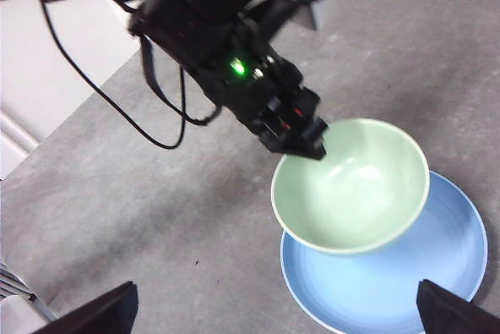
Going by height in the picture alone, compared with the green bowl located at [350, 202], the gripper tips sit lower.
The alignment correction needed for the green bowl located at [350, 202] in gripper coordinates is 3 inches to the right and 3 inches down.
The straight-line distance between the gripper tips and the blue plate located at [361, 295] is 11 inches.
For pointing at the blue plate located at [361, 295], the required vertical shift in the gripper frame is down.
